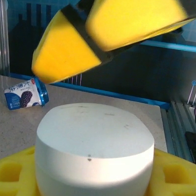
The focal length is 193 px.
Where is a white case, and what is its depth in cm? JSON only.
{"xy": [95, 150], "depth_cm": 5.0}
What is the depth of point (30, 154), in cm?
7.5
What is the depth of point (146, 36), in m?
0.08
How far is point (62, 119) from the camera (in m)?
0.07
